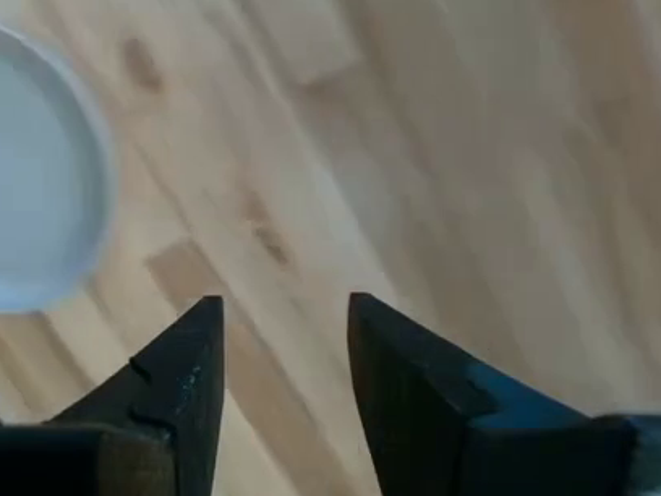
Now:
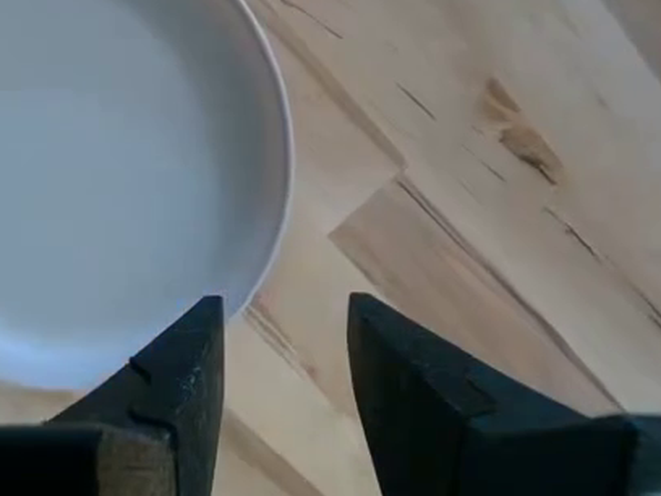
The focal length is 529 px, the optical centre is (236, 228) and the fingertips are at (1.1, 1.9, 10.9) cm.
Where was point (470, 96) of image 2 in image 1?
[239, 199]
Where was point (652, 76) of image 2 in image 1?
[354, 220]
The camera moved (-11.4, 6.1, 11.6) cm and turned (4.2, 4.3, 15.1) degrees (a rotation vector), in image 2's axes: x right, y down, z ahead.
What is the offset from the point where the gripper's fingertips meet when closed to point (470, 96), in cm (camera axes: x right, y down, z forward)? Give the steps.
Same point in image 1: (239, 199)
Lens distortion: small
Without the rotation = (239, 199) rotated by (-4.2, -4.3, -15.1) degrees = (197, 243)
Disparity in x = 197 - 470 = -273 px
Pixels from centre = 197 - 236 = -39 px
Depth = (focal length * move right - pixels from centre * move ahead) / disparity = (529 * (-11.4) - (-39) * 11.6) / (-273) = (-6030.6 - (-452.4)) / (-273) = -5578.2 / (-273) = 20.4 cm
Right of the camera = (x - centre x) * depth / focal length = (470 - 236) * 20.4 / 529 = 9.0 cm
Down from the camera = (y - centre y) * depth / focal length = (96 - 228) * 20.4 / 529 = -5.1 cm
Offset = (right, down, depth) - fingertips = (9.0, -5.1, 20.4) - (1.1, 1.9, 10.9) = (7.9, -7.0, 9.5) cm
Between the fingers? no
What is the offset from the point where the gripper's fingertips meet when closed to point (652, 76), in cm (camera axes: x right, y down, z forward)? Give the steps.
Same point in image 1: (354, 220)
Lens distortion: small
Without the rotation = (354, 220) rotated by (-4.2, -4.3, -15.1) degrees = (312, 233)
Disparity in x = 312 - 652 = -340 px
Pixels from centre = 312 - 236 = 76 px
Depth = (focal length * move right - pixels from centre * move ahead) / disparity = (529 * (-11.4) - 76 * 11.6) / (-340) = (-6030.6 - 881.6) / (-340) = -6912.2 / (-340) = 20.3 cm
Right of the camera ≈ 16.2 cm
Down from the camera ≈ -5.9 cm
Offset = (right, down, depth) - fingertips = (16.2, -5.9, 20.3) - (1.1, 1.9, 10.9) = (15.1, -7.8, 9.4) cm
Between the fingers? no
